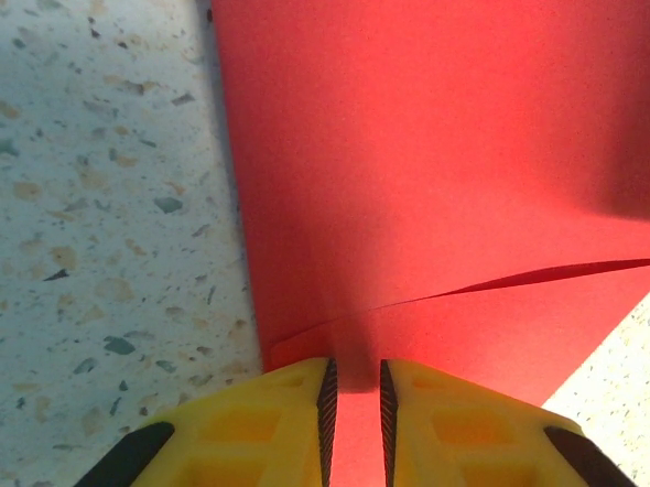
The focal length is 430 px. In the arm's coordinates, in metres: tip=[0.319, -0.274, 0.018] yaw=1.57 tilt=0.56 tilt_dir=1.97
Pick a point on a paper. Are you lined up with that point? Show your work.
Paper: pixel (440, 145)
Going straight down, the gripper lands at: (347, 367)
Gap right in the picture ≈ 0.022 m
Gap up in the picture ≈ 0.049 m
Picture right, in the arm's axes = (cos(yaw), sin(yaw)) = (cos(1.57), sin(1.57)) = (0.001, 1.000)
Picture up, in the arm's axes = (-sin(yaw), cos(yaw)) = (-1.000, 0.001)
Move = gap right · picture right + gap up · picture up = 0.022 · (0.001, 1.000) + 0.049 · (-1.000, 0.001) = (-0.049, 0.022) m
Target = tip + move = (0.319, -0.274) + (-0.049, 0.022) = (0.270, -0.252) m
Length of the move = √((-0.049)² + 0.022²) = 0.054 m
Lined up (within 0.02 m)? 0.054 ≥ 0.02, so no
